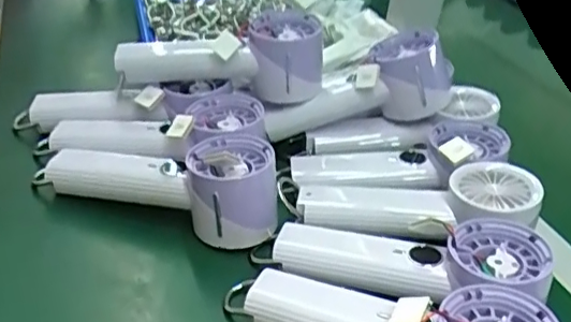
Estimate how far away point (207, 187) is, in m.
0.42
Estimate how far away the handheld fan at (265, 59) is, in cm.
50.4
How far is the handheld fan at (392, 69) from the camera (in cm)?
52.6
